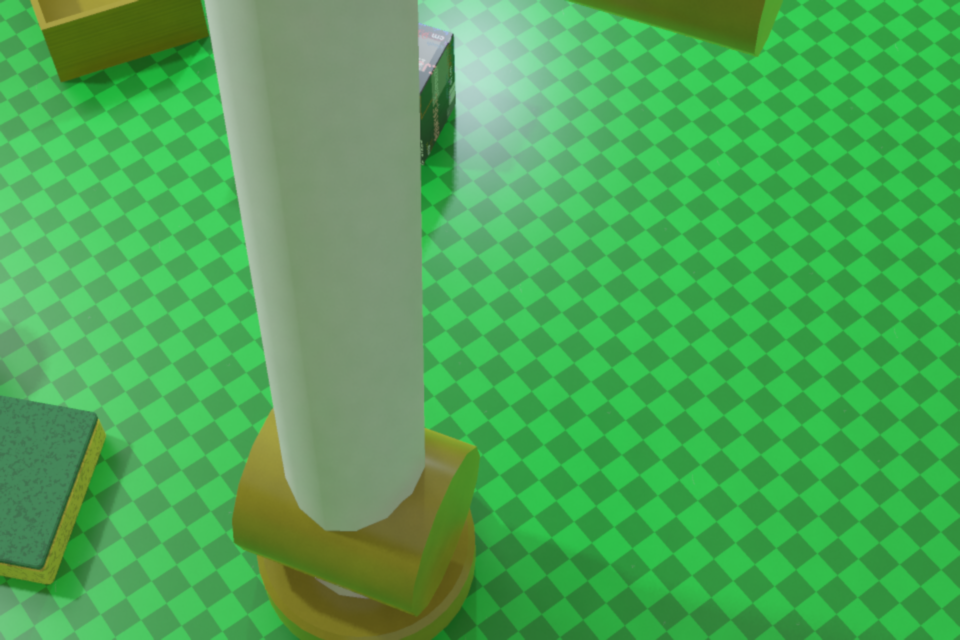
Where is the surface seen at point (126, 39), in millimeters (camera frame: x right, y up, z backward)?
(-268, 213, -1156)

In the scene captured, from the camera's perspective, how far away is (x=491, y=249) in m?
1.084

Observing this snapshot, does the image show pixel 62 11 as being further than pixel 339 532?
Yes

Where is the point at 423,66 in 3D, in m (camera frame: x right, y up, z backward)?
(-0.040, 0.178, -1.068)

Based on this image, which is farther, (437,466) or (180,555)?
(180,555)

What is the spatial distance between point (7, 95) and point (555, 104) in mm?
417

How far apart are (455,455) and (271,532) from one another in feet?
0.364

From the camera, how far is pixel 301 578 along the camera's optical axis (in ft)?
3.016

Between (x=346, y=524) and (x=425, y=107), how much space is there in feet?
1.194

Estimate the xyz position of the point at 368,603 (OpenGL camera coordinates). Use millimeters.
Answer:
(-67, -170, -911)

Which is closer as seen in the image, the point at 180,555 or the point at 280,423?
the point at 280,423

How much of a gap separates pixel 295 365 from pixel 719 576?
1.216 feet

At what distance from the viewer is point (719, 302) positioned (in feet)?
3.479

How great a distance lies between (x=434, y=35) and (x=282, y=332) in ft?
1.469

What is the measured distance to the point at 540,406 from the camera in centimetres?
101.9

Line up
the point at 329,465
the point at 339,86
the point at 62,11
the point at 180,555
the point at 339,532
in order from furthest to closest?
1. the point at 62,11
2. the point at 180,555
3. the point at 339,532
4. the point at 329,465
5. the point at 339,86

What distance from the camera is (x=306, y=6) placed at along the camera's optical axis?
514mm

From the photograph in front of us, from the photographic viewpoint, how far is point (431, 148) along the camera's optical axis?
1128 mm

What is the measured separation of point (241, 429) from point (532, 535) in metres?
0.206

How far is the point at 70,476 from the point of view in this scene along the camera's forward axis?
0.959 meters

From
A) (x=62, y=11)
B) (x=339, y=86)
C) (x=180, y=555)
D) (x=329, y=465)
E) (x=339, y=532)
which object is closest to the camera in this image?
(x=339, y=86)

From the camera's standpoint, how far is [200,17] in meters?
1.168

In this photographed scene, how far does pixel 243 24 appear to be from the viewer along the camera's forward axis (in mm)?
530
